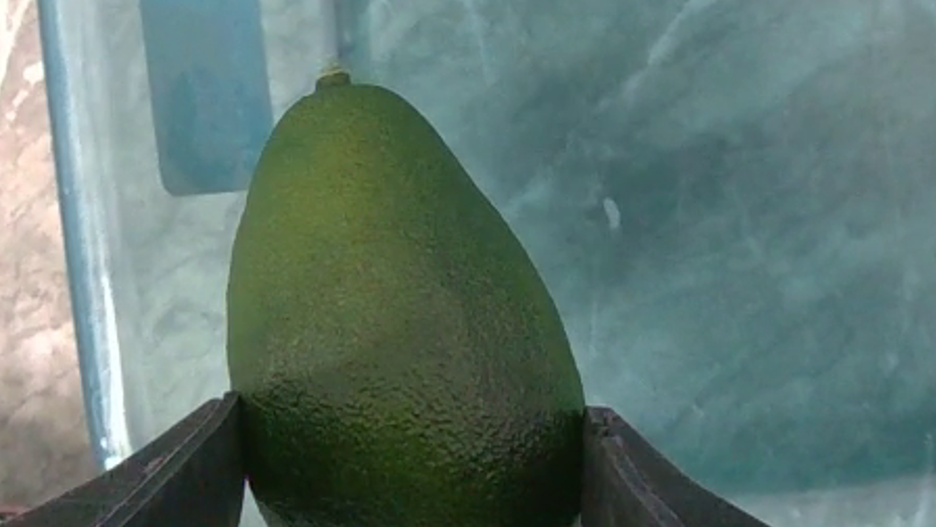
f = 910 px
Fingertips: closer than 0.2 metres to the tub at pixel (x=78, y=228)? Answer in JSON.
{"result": true}

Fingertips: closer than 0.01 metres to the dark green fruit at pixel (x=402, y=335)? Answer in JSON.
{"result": false}

